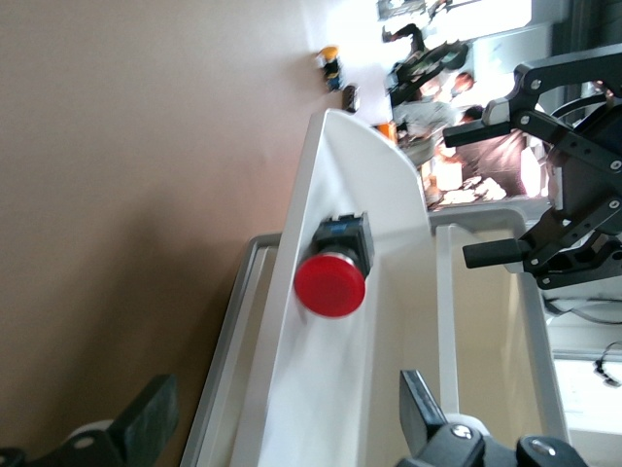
Horizontal alignment with the red-capped button at <328, 284> requires moving which way, left or right? right
Tell me how much farther the gripper must advance to line up with the red-capped button at <328, 284>. [centimetres] Just the number. 3.6
Need the vertical delta between the gripper's pointing axis and the red-capped button at <328, 284> in tool coordinates. [centimetres] Just the number. Positive means down. -3.5
